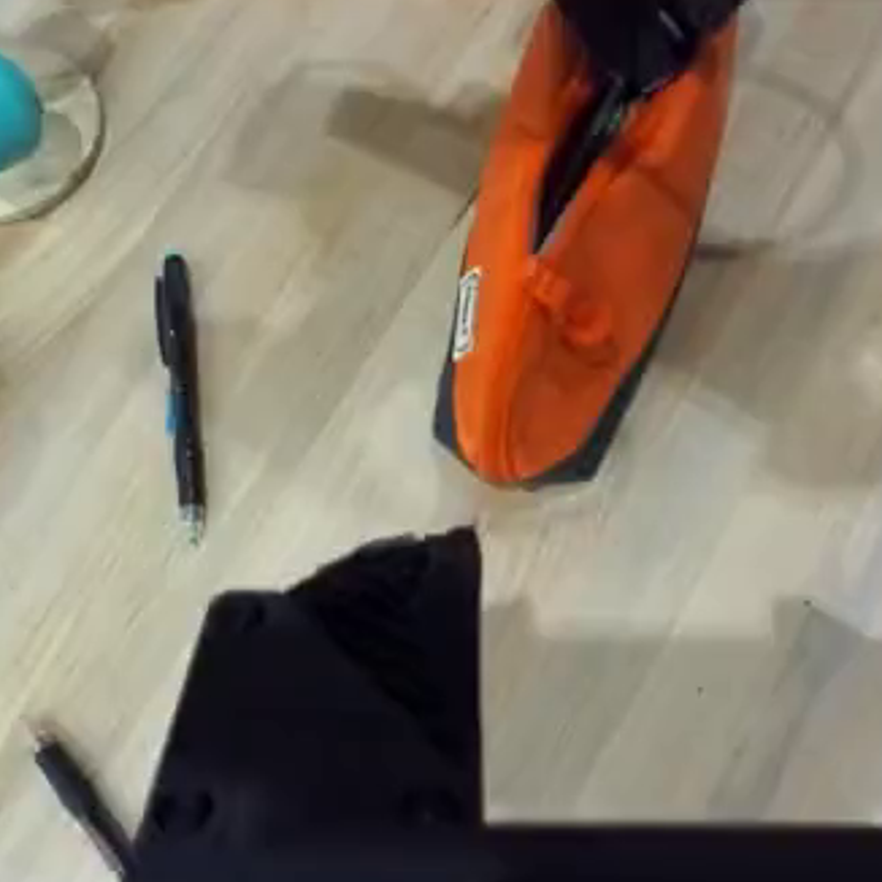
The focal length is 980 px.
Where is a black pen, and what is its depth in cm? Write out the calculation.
Position in the image: (174, 309)
Edge pixels: (169, 255), (193, 541)
Size in pixels = sqrt((193 - 169)**2 + (541 - 255)**2) = 287 px
Physical size ~ 14.0 cm
Distance from the camera = focal length * physical size / size in pixels = 980 * 14.0 / 287 = 47.8 cm
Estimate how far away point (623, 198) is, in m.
0.375
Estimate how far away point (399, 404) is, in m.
0.458
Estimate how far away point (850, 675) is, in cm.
40.9
